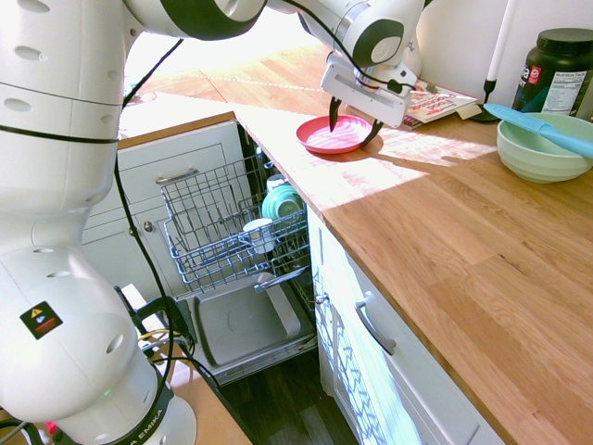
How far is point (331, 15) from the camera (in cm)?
60.7
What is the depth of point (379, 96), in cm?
75.9
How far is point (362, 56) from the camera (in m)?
0.604
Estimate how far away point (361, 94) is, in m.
0.774
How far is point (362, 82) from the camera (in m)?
0.743
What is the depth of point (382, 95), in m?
0.755
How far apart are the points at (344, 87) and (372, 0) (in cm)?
20.8
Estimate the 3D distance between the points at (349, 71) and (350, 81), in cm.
2.1
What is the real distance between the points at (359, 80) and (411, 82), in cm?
10.5
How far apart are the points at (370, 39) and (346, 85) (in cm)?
19.8
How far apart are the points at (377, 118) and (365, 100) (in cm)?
4.8
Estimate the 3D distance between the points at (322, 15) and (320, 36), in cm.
3.7
